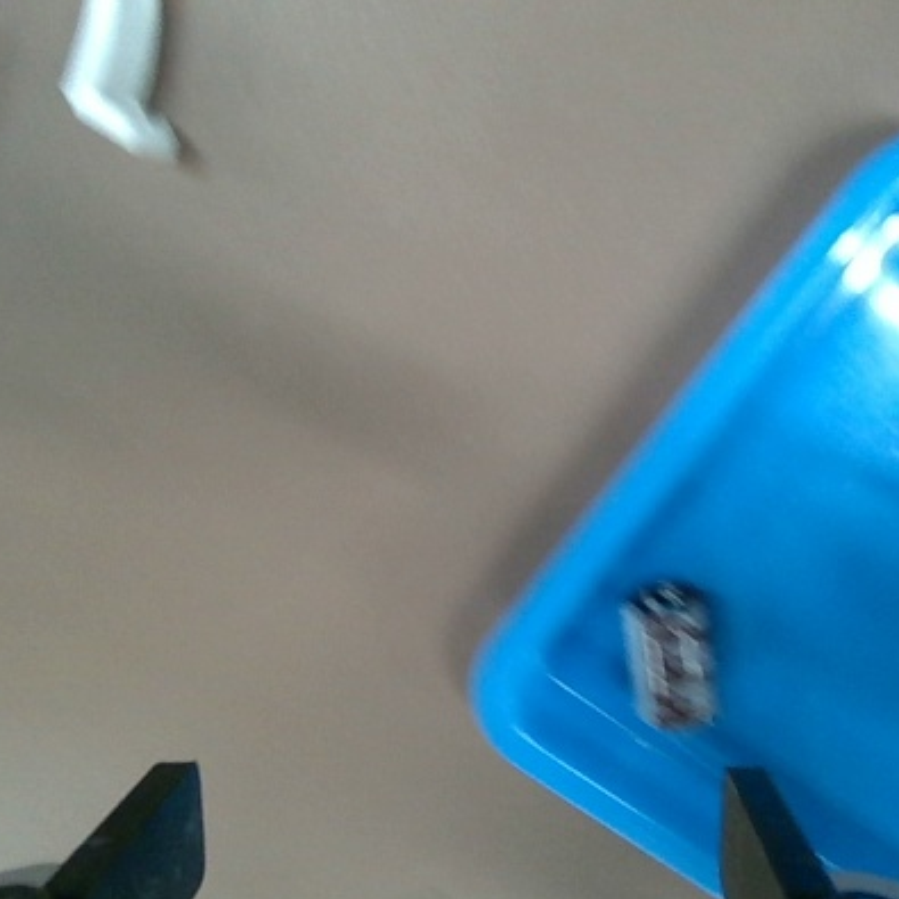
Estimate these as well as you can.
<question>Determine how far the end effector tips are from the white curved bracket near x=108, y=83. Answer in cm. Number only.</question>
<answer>25.3</answer>
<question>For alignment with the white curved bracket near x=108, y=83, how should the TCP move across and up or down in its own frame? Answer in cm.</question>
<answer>left by 12.1; up by 17.9</answer>
